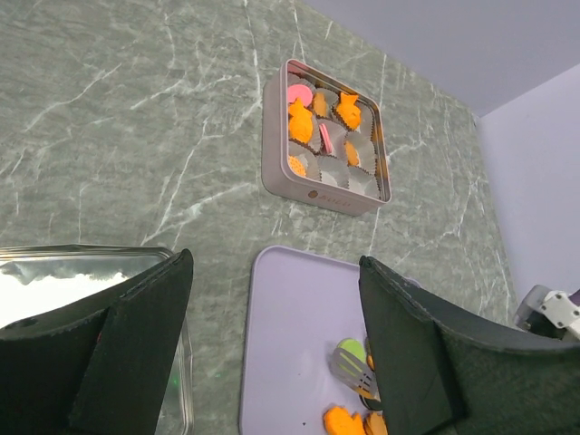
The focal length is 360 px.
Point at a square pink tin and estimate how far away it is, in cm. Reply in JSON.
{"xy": [285, 183], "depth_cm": 43.8}
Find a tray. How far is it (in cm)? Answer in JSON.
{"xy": [24, 266], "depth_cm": 28.9}
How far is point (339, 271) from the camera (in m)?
0.480
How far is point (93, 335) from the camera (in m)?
0.075
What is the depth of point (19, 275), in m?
0.285
